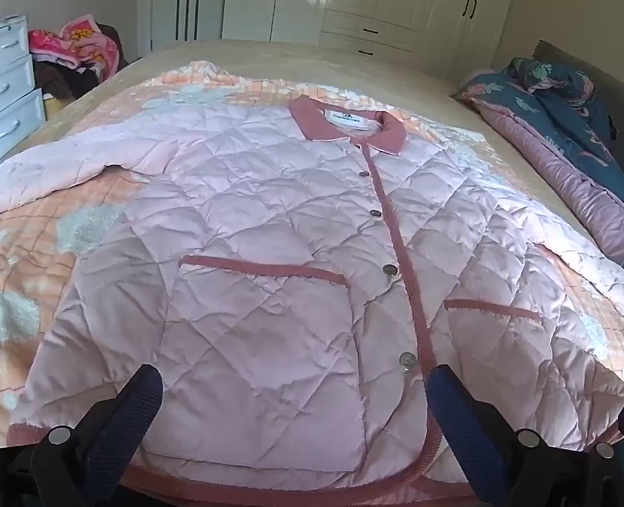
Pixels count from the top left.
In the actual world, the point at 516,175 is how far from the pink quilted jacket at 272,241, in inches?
Around 29.9 inches

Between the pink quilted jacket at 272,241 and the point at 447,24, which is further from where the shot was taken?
The point at 447,24

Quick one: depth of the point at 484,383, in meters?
Around 0.240 meters

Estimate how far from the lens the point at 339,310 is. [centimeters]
Around 26.0 centimeters

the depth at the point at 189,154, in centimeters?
Around 40.2 centimeters

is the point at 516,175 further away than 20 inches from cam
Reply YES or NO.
YES

